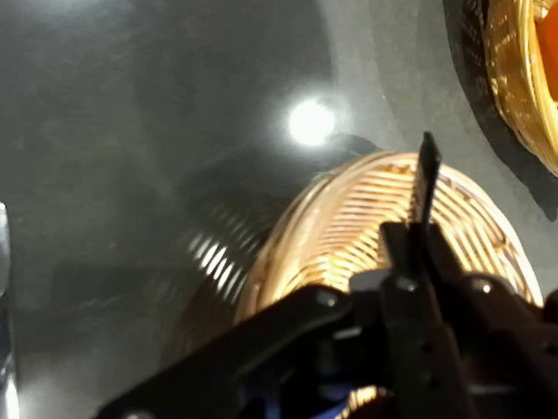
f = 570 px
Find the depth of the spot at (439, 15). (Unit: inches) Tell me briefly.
The spot at (439, 15) lies at roughly 12.2 in from the camera.

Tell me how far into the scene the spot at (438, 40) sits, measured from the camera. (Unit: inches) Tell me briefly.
In camera coordinates, the spot at (438, 40) has a depth of 12.2 in.

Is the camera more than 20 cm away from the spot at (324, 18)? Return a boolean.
True

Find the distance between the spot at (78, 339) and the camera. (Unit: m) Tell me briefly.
From the viewpoint of this photo, the spot at (78, 339) is 0.210 m away.

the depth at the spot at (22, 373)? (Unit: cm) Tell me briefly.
The spot at (22, 373) appears at a camera distance of 20.1 cm.

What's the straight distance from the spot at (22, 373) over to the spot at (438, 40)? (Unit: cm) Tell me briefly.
The spot at (22, 373) and the spot at (438, 40) sit about 25.5 cm from each other.

